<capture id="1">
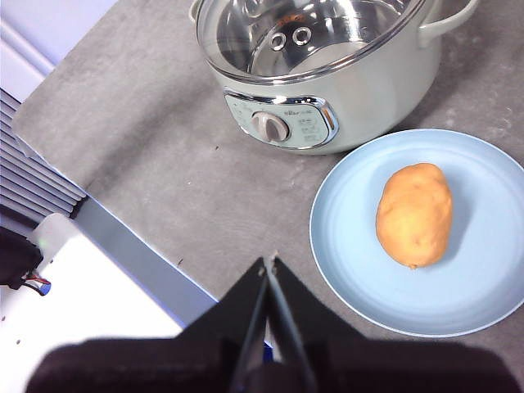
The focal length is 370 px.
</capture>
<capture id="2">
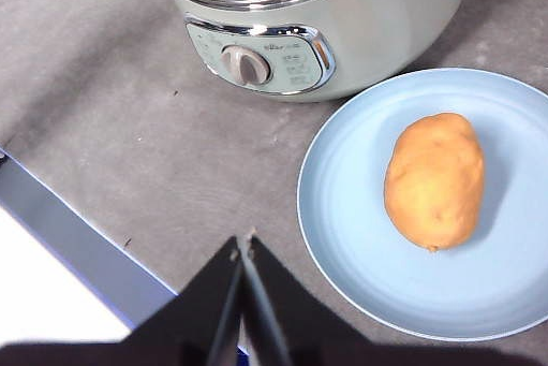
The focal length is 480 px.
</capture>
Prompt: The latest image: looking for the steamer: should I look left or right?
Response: Right.

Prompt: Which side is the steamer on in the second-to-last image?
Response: Right.

